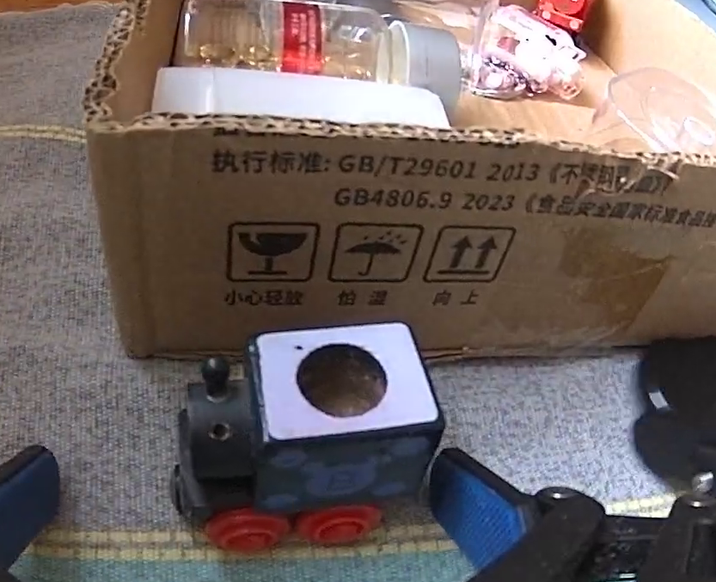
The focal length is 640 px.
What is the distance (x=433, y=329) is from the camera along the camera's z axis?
0.580 feet

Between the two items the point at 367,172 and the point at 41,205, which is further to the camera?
the point at 41,205

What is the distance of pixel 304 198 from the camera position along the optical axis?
0.444 ft

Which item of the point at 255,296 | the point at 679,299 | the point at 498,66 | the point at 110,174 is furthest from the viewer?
the point at 498,66

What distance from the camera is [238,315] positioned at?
16.0 cm

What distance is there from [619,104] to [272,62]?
12.5 centimetres

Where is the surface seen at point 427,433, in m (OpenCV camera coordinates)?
(0.013, 0.026, 0.116)

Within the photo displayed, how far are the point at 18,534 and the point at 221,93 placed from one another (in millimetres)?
121

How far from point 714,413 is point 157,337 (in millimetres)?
172

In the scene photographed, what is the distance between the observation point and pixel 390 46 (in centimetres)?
20.4

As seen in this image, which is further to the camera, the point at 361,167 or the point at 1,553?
the point at 361,167

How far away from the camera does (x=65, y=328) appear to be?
0.558ft

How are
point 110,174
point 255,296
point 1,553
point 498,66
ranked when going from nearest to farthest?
1. point 1,553
2. point 110,174
3. point 255,296
4. point 498,66

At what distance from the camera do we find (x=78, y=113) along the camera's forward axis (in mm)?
233

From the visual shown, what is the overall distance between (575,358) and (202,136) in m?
0.141

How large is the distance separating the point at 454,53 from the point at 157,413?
0.148 m

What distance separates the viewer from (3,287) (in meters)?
0.175

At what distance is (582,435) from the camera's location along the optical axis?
0.599 ft

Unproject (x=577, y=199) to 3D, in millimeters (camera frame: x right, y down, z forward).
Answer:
(53, -22, 148)

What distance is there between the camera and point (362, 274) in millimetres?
156

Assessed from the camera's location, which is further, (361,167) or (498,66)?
(498,66)

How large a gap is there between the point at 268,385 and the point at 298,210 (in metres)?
0.042

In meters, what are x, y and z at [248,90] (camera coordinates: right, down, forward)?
(-0.029, -0.055, 0.168)
